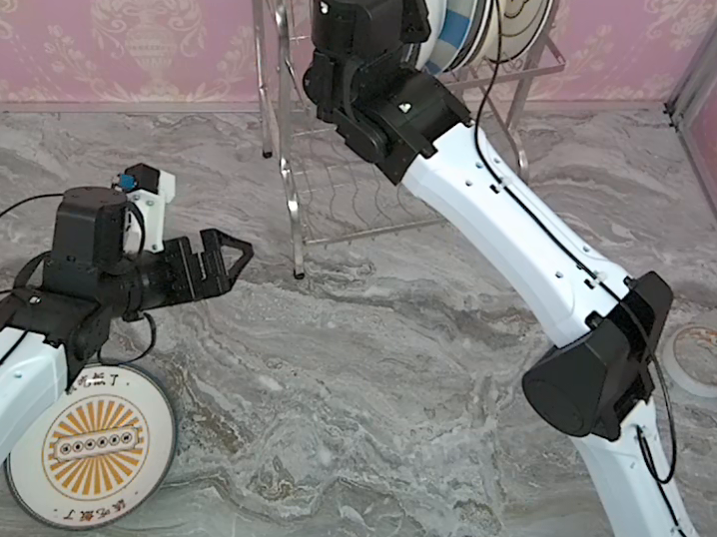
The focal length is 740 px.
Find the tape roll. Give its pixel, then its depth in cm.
(702, 359), 95.2 cm
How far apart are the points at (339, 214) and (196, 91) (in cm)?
34.0
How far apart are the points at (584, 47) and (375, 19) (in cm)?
75.7
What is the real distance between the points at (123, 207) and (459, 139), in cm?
29.9
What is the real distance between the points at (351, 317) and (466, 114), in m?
0.464
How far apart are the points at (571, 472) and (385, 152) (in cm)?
51.6
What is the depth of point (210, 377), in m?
0.940
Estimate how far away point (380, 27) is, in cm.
56.4
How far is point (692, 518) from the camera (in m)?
0.831
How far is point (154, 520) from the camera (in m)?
0.832
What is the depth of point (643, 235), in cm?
107.8
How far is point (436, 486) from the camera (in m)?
0.855
